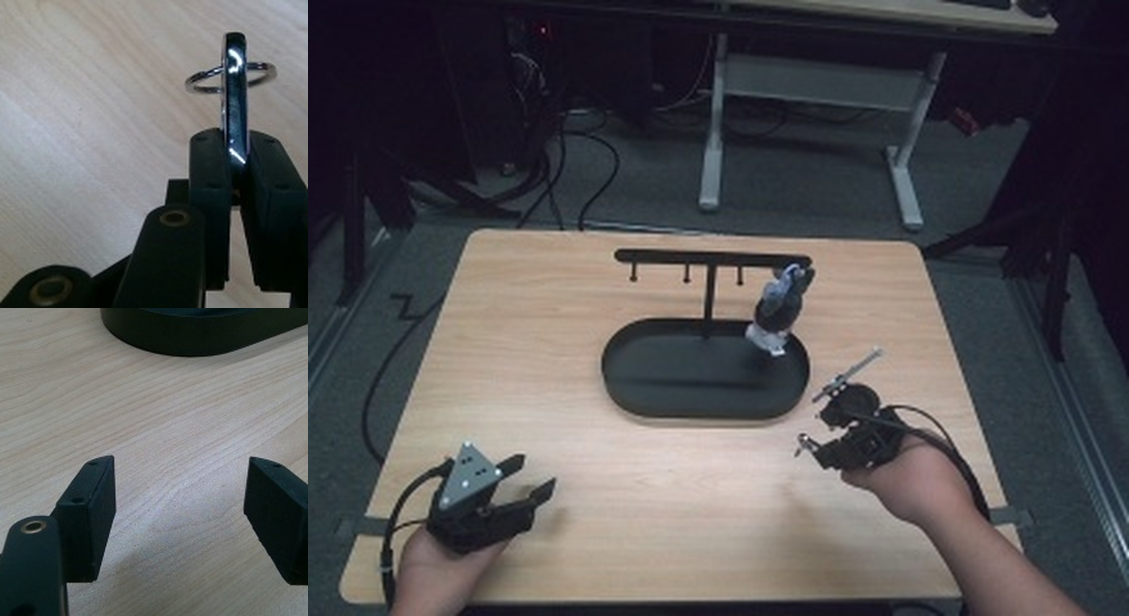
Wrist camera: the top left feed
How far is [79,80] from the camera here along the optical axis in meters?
0.191

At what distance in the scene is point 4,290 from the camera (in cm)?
20.1

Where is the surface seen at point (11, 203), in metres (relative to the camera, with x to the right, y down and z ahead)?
(-0.072, 0.025, 0.199)

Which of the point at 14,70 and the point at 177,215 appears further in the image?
the point at 14,70

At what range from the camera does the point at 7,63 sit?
0.652 ft

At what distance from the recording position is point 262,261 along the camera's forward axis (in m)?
0.080

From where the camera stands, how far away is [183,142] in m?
0.182

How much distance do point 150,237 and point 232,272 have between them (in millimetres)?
123

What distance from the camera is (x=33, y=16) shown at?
19.6 centimetres

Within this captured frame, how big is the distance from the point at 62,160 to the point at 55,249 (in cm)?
4.5

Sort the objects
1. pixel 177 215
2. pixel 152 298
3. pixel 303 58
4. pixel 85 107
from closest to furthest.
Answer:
pixel 152 298, pixel 177 215, pixel 303 58, pixel 85 107

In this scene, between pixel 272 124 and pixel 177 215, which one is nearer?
pixel 177 215

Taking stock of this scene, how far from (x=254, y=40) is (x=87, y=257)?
136 millimetres

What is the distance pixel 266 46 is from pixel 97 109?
8.9cm

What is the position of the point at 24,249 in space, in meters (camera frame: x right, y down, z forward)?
(-0.065, 0.049, 0.198)

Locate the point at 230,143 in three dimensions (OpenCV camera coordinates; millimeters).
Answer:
(20, -3, 93)

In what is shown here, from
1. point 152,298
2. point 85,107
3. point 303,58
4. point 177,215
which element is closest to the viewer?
point 152,298

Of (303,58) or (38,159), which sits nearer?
(303,58)

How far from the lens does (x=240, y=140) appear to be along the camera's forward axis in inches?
3.61

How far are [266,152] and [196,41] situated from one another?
10.4cm

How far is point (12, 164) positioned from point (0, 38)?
6.5cm

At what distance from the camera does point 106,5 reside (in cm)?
18.8

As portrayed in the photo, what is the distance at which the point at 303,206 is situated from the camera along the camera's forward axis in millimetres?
76
